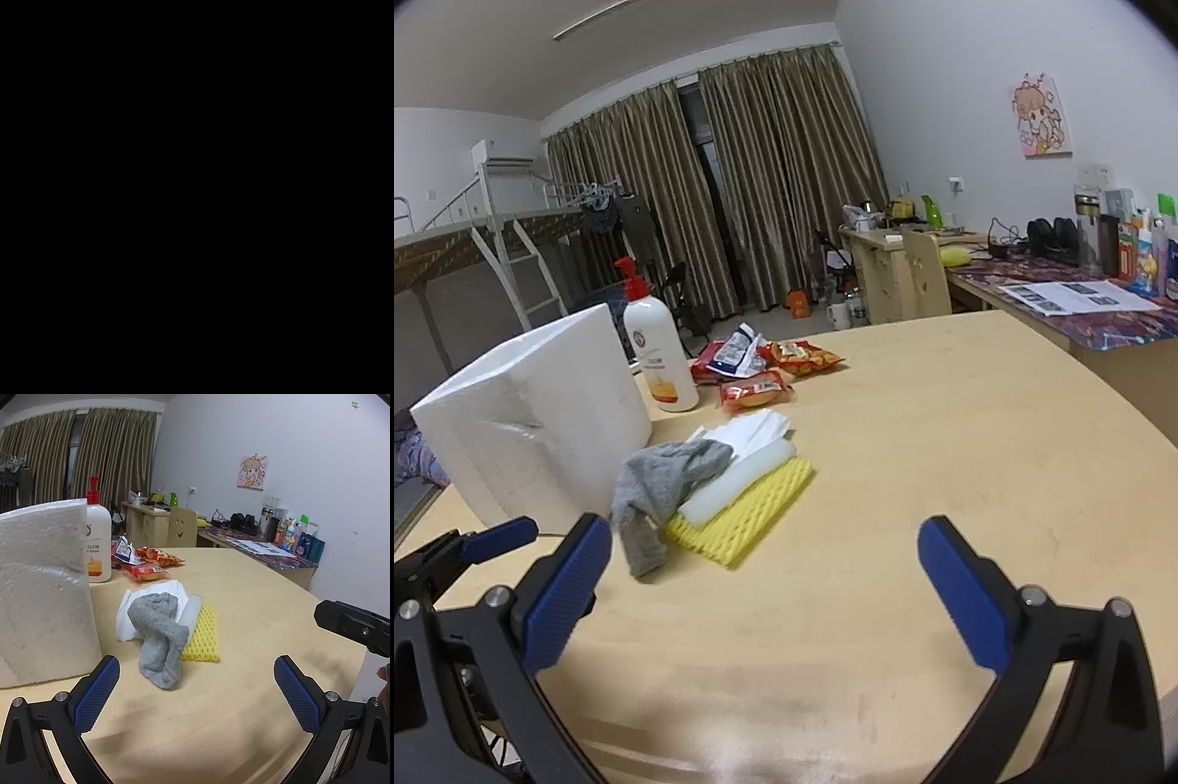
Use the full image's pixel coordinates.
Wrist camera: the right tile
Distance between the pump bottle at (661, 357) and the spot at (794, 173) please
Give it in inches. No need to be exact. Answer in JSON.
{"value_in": 129}
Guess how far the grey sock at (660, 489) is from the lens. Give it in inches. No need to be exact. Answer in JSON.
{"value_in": 10}
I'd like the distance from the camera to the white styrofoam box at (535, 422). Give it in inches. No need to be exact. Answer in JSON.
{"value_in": 8}
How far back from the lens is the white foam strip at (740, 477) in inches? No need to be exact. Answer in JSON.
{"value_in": 10}
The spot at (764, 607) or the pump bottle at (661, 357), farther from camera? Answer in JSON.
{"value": "pump bottle at (661, 357)"}
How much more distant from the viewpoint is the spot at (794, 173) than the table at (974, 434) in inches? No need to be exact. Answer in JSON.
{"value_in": 107}
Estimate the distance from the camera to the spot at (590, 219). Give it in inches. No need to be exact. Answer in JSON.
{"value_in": 91}
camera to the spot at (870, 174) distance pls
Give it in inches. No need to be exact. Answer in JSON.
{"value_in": 116}
